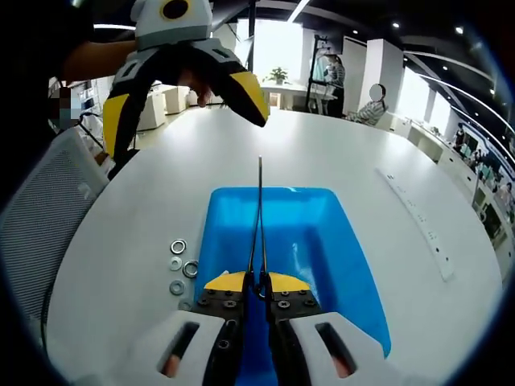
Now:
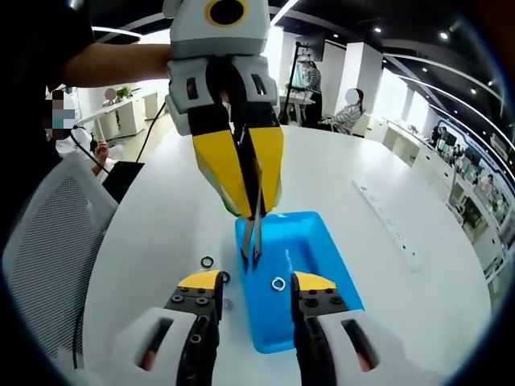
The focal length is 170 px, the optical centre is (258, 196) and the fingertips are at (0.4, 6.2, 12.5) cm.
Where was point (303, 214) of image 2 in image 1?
[317, 191]
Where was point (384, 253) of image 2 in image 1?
[415, 254]
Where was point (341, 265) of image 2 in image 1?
[360, 259]
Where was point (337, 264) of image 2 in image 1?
[355, 257]
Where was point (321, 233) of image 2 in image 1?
[336, 217]
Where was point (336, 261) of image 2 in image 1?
[354, 253]
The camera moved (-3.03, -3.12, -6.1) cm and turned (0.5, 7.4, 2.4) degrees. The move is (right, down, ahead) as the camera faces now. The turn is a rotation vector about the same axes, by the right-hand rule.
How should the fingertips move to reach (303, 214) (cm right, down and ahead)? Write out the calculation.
Match in image 1: (317, 191)
Lens distortion: small
Corrected for the turn = (317, 191) rotated by (-0.5, -7.4, -2.4) degrees = (293, 191)
Shift in y = 191 - 214 = -23 px
Pixels from centre = 191 - 196 = -5 px
Depth = (focal length · move down - pixels from centre · move ahead) / shift = (170 · (-3.12) - (-5) · (-6.1)) / (-23) = (-530.4 - 30.5) / (-23) = -560.9 / (-23) = 24.4 cm
Right of the camera ≈ 6.6 cm
Down from the camera ≈ 2.6 cm
Offset = (right, down, depth) - fingertips = (6.6, 2.6, 24.4) - (0.4, 6.2, 12.5) = (6.2, -3.6, 11.9) cm
Is that point where the fingertips would close? no
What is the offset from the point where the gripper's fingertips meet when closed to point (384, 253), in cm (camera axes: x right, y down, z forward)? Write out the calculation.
Match in image 1: (415, 254)
Lens distortion: too large to triangulate
Estimated depth ≈ 24.6 cm
Right of the camera ≈ 23.9 cm
Down from the camera ≈ 10.9 cm
Offset = (right, down, depth) - fingertips = (23.9, 10.9, 24.6) - (0.4, 6.2, 12.5) = (23.5, 4.7, 12.1) cm
Is that point where the fingertips would close? no
